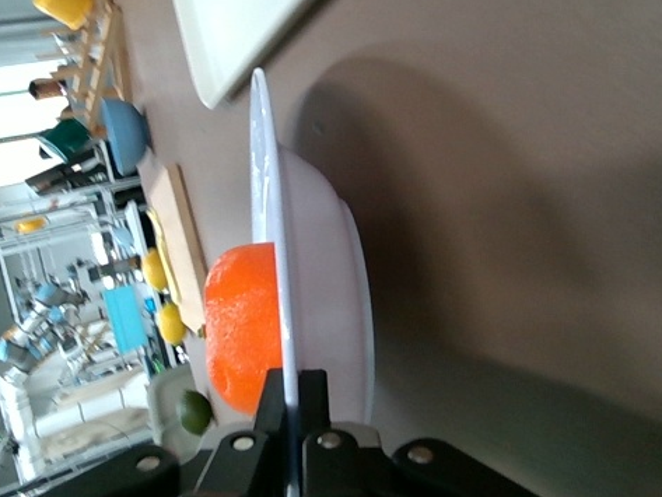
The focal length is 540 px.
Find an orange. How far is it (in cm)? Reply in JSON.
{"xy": [240, 289], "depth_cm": 20.0}
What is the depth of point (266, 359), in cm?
18.1
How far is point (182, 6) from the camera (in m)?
0.422
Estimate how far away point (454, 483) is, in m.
0.101
